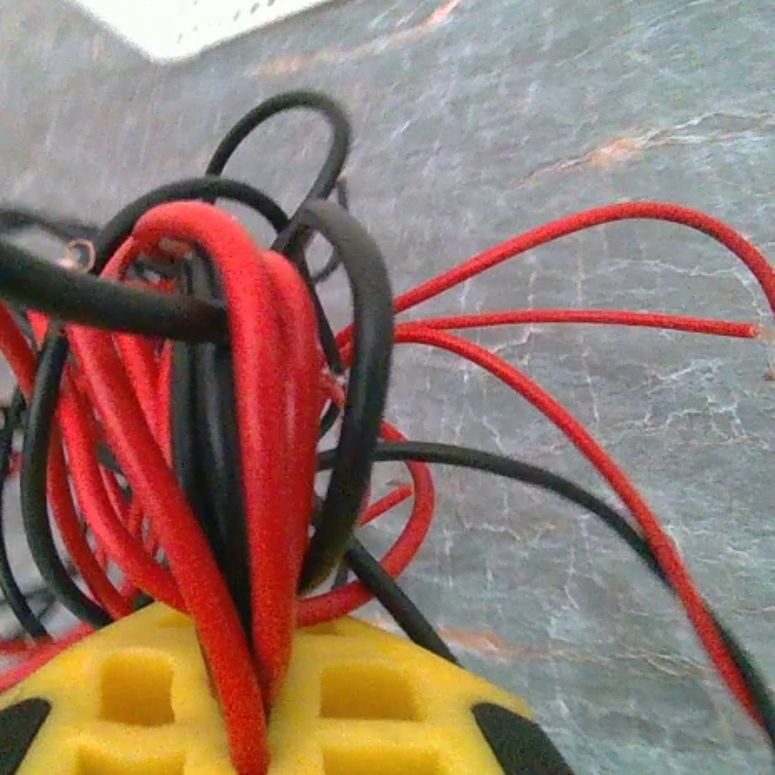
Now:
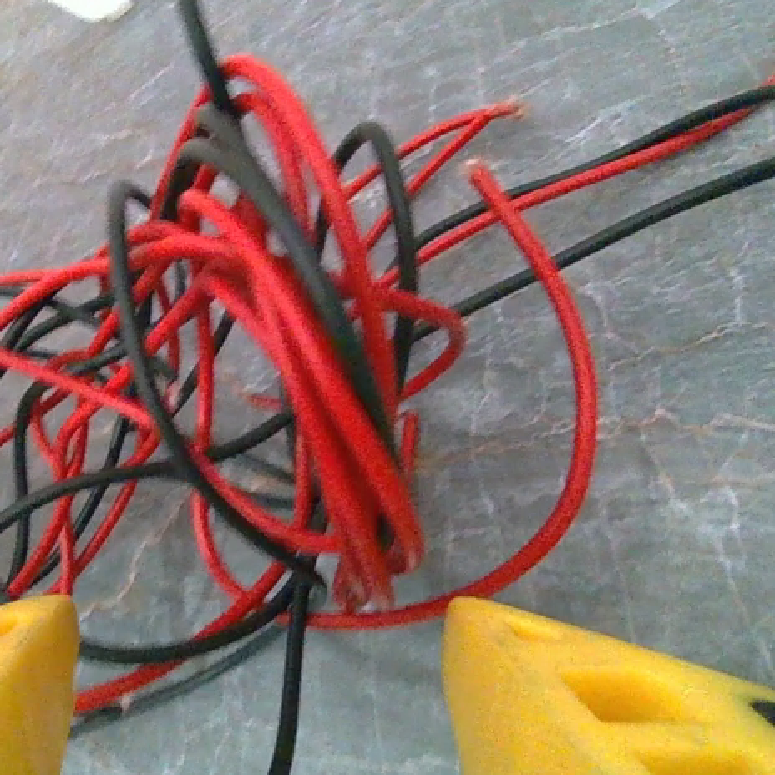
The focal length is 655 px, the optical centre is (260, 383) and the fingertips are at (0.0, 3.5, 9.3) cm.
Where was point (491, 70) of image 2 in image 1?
[592, 280]
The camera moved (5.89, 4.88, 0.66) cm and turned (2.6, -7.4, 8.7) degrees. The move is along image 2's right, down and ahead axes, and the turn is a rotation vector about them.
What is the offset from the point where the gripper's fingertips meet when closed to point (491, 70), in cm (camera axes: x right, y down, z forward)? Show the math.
In image 1: (592, 280)
Lens distortion: small
Without the rotation = (592, 280) rotated by (-2.6, 7.4, -8.7) degrees = (684, 245)
Parallax in x = 684 - 491 = 193 px
Pixels from centre = 684 - 260 = 424 px
Depth = (focal length · move right - pixels from centre · move ahead) / parallax = (655 · 5.89 - 424 · 0.66) / 193 = (3857.95 - 279.84) / 193 = 3578.11 / 193 = 18.5 cm
Right of the camera = (x - centre x) · depth / focal length = (491 - 260) · 18.5 / 655 = 6.5 cm
Down from the camera = (y - centre y) · depth / focal length = (70 - 383) · 18.5 / 655 = -8.8 cm
From the fingertips = (right, down, depth) - fingertips = (6.5, -8.8, 18.5) - (0.0, 3.5, 9.3) = (6.5, -12.3, 9.2) cm
Between the fingers? no
